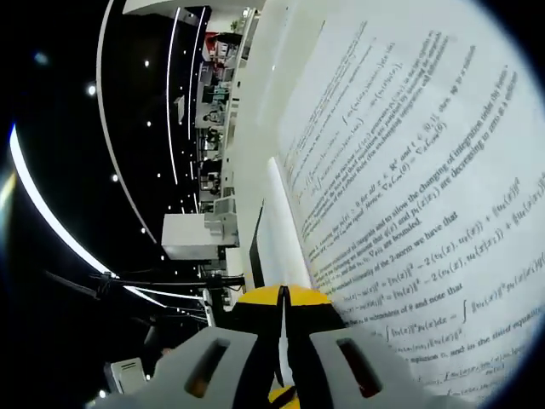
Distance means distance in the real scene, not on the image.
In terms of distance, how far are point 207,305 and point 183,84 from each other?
22.398ft

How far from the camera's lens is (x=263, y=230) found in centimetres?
25.8

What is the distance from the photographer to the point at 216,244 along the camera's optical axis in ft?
13.263

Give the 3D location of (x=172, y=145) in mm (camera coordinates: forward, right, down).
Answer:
(4381, -3152, -1854)

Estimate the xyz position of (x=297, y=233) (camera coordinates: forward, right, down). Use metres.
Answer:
(0.126, 0.013, 0.017)

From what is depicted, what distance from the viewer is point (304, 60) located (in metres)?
0.123

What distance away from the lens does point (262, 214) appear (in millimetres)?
263

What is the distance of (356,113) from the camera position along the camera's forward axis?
66 millimetres

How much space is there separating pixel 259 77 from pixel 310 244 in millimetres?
378

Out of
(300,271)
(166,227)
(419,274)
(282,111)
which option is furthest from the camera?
(166,227)

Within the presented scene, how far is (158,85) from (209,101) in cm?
180.0

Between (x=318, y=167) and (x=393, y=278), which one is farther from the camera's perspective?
(x=318, y=167)

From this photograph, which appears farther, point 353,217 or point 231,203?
point 231,203

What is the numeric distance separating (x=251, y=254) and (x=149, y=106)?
15.172ft

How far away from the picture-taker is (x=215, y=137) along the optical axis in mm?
4859

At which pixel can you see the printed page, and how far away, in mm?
(426, 169), 39 mm

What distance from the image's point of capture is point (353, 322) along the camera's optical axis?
0.216 ft

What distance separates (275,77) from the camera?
205 millimetres
